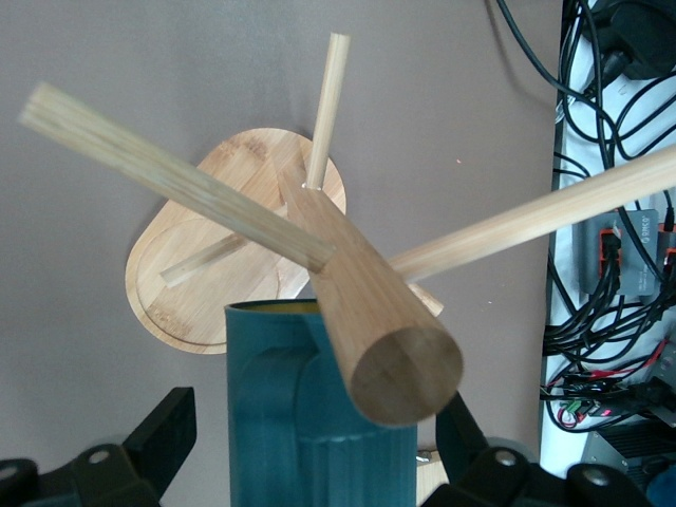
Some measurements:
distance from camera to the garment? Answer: No garment in this image
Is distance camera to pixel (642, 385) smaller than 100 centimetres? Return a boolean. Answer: True
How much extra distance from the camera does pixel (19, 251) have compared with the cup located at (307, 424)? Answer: About 20.7 centimetres
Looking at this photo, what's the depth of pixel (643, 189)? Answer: About 9.7 centimetres
